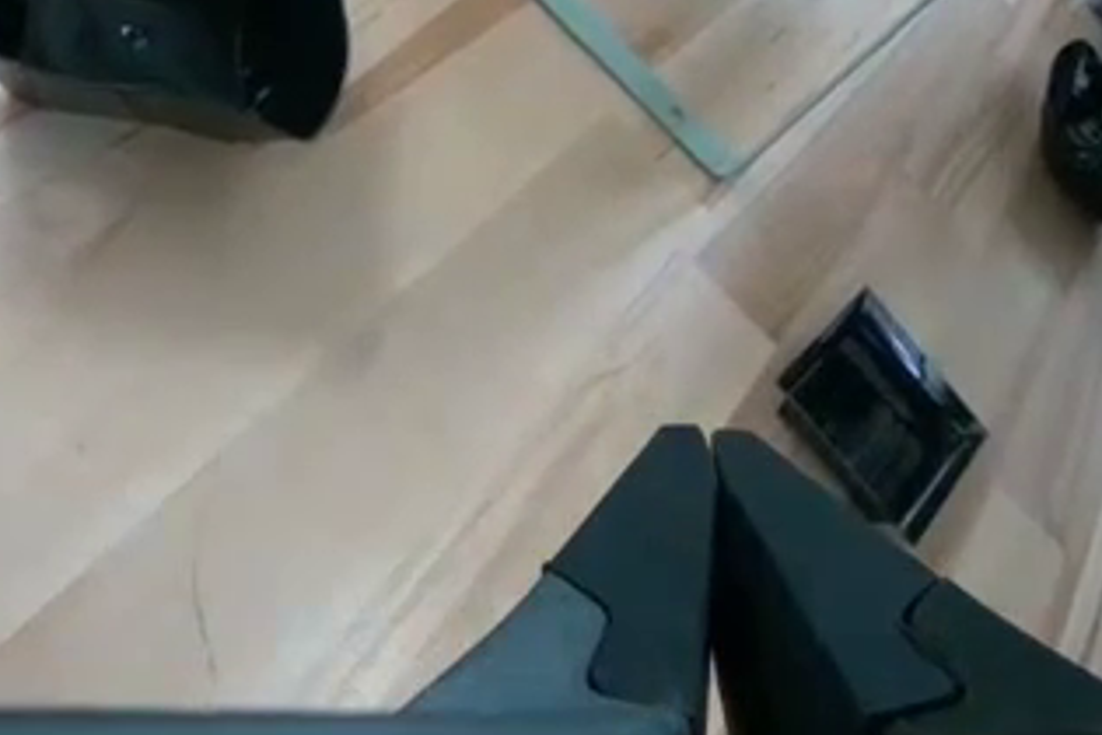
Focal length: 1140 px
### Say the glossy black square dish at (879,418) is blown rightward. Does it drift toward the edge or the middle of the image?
the edge

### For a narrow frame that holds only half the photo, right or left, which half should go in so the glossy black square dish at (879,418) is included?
right

